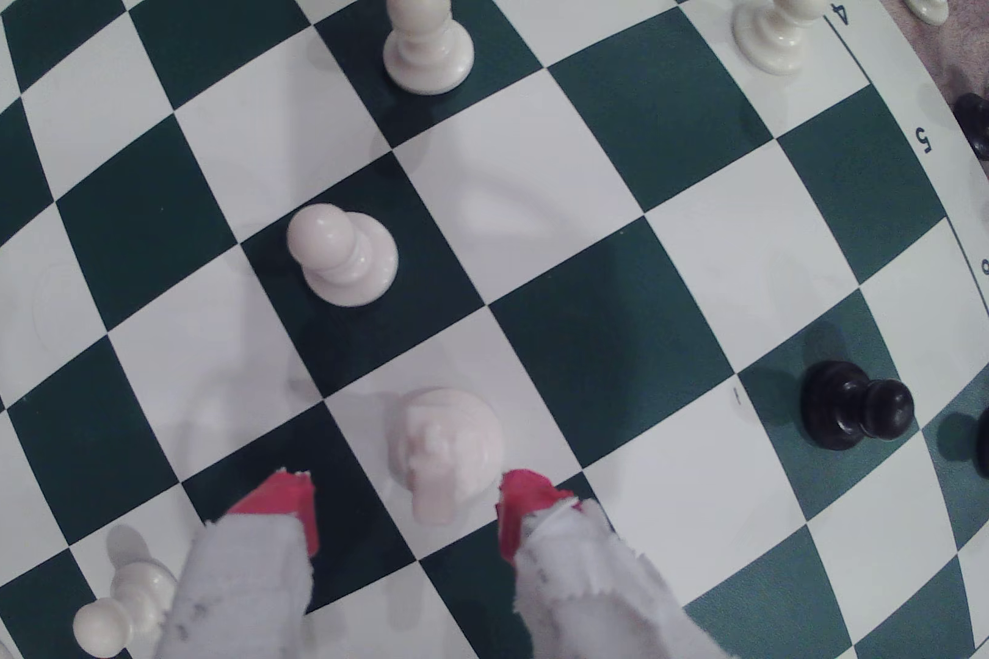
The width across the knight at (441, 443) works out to 0.02 metres.
